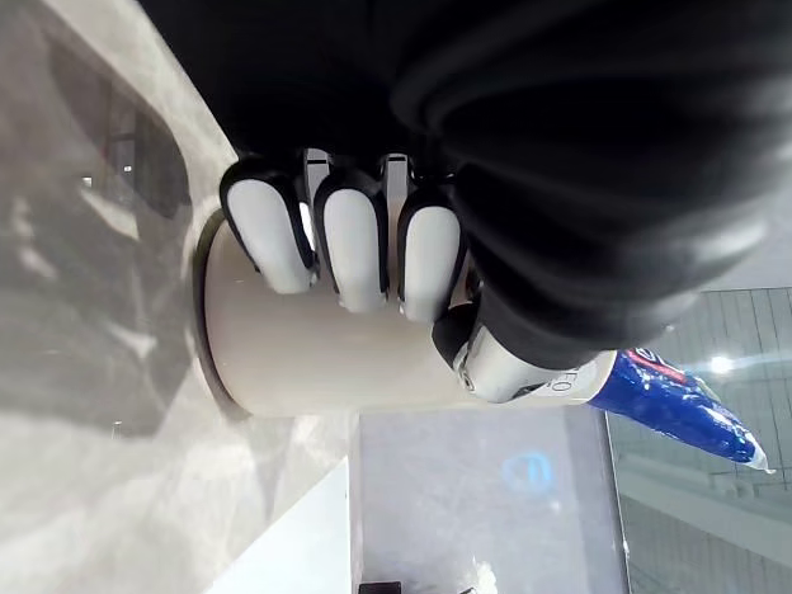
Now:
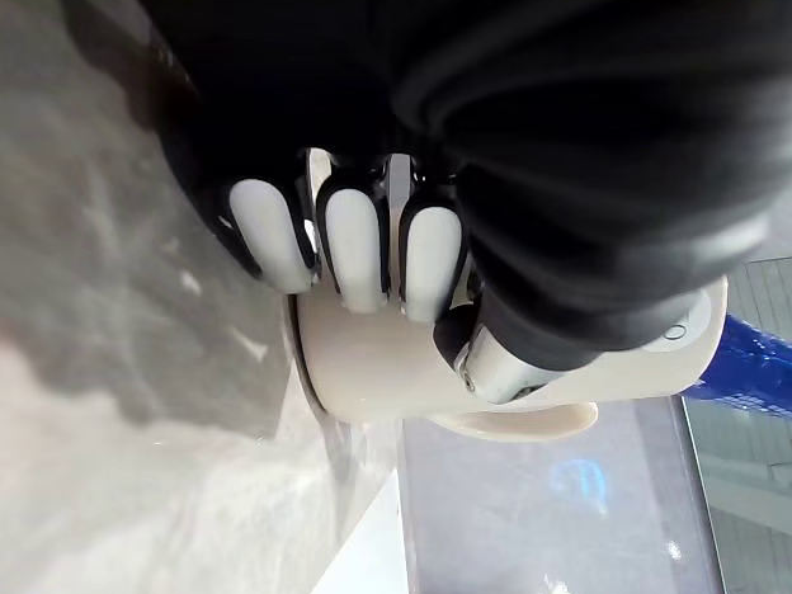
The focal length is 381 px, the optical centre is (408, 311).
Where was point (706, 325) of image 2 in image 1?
hidden
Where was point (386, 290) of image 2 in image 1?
on the gripper
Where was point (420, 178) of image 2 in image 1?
on the gripper
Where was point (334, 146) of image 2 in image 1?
on the gripper
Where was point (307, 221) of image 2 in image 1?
on the gripper
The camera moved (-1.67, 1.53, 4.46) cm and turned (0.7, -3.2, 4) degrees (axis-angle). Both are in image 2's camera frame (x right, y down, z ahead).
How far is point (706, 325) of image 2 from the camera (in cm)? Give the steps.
In image 1: hidden, so can't triangulate
Depth ≈ 11.7 cm
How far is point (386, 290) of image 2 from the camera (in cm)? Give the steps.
In image 1: it moves with the camera, so can't triangulate
Depth ≈ 11.1 cm
